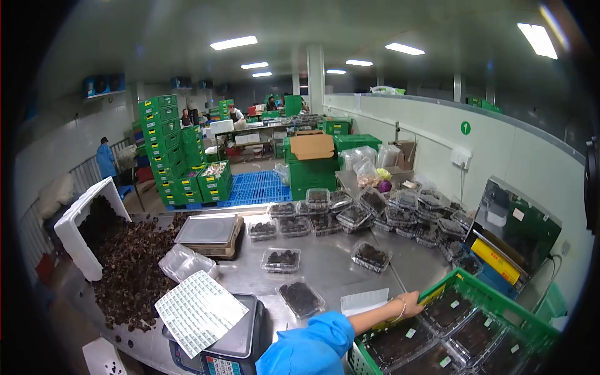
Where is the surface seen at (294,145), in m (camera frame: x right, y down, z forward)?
(-0.158, -0.496, 2.342)

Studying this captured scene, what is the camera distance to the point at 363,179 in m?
1.51

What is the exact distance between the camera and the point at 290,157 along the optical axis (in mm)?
2434

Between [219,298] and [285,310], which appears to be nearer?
[219,298]

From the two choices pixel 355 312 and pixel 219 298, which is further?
pixel 355 312

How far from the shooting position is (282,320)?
0.59 metres

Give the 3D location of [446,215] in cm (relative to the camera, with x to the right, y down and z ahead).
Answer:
(93.1, 20.1, 102.9)

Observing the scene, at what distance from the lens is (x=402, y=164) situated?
1.81 meters

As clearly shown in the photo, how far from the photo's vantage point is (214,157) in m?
5.23

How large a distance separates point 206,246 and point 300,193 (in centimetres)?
188.1

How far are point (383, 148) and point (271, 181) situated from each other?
7.197 feet

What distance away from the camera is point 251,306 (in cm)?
51.4

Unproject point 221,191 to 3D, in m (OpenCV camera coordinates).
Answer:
(-1.330, 0.085, 2.757)

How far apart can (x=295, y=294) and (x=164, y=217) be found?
1203mm

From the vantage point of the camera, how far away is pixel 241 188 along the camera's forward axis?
3257 millimetres

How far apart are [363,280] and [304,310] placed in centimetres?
30.3

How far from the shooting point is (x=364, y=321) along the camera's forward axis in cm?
30.3

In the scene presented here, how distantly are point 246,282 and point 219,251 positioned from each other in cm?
21.6

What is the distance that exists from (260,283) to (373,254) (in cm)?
53.3

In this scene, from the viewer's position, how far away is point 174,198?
2.60 metres
